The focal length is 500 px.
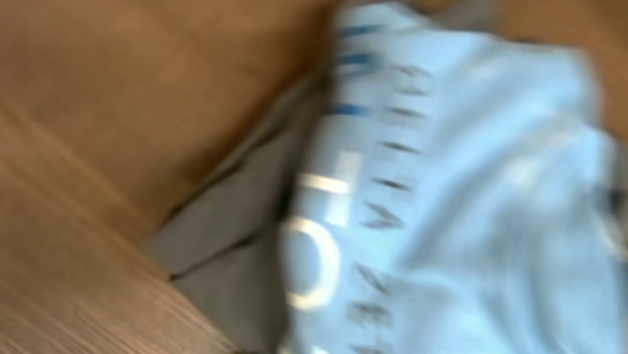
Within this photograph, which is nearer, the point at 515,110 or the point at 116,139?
the point at 515,110

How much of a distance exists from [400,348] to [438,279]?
0.035m

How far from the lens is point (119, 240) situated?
330 millimetres

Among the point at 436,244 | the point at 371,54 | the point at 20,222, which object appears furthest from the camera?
the point at 20,222

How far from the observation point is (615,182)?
0.372 meters

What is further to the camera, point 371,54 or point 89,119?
point 89,119

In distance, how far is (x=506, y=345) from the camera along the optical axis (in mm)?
237

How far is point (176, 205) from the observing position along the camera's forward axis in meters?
0.337

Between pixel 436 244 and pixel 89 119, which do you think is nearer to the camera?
pixel 436 244

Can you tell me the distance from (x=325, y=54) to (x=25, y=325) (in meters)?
0.264

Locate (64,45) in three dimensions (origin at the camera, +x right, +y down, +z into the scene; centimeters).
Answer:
(-15.8, -8.4, 33.5)

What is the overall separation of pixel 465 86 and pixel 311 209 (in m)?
0.090

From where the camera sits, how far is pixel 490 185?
224mm

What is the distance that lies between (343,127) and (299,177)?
0.035 metres

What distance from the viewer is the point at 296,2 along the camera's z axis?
0.368 meters

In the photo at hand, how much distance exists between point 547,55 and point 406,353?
0.159 metres

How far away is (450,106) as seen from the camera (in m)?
0.221

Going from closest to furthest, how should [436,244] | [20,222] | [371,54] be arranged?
[436,244] < [371,54] < [20,222]

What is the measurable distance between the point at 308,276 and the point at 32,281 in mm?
195

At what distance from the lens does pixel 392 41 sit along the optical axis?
23.6cm

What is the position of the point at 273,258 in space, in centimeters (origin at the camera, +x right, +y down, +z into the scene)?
(-2.0, 4.2, 25.5)

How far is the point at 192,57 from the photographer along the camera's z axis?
35.1 centimetres

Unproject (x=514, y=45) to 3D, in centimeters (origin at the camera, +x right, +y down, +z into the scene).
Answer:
(9.9, -6.5, 23.8)
